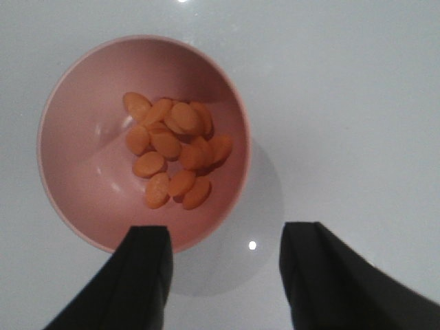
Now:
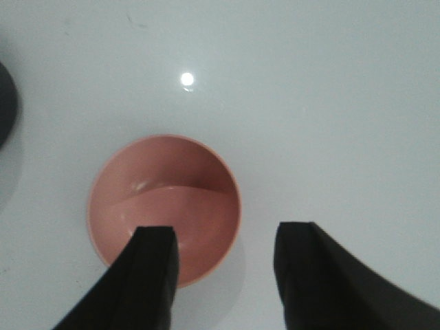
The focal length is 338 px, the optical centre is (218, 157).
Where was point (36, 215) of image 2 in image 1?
[11, 164]
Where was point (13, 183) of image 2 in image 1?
out of view
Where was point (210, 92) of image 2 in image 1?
out of view
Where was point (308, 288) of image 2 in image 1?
on the gripper
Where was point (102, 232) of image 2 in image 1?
[80, 159]
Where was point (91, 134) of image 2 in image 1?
[38, 49]
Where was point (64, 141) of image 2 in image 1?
[12, 69]
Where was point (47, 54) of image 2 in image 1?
out of view
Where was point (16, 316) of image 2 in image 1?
[28, 277]
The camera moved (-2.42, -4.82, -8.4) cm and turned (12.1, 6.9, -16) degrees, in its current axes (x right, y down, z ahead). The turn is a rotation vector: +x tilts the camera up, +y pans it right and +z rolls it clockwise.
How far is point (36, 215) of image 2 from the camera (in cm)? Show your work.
Same point in image 1: (11, 164)
Lens distortion: small
Corrected for the turn = (11, 164) rotated by (-12.1, -6.9, 16) degrees = (-55, 170)
Shift in x = -55 - 36 = -91 px
Pixels from centre = -55 - 218 = -273 px
Depth = (focal length * move right - pixels from centre * move ahead) / shift = (338 * (-2.42) - (-273) * (-8.4)) / (-91) = (-817.96 - 2293.2) / (-91) = -3111.16 / (-91) = 34.2 cm
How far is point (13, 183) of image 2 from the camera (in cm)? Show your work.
Same point in image 1: out of view, so can't triangulate
Estimated depth ~ 35.1 cm
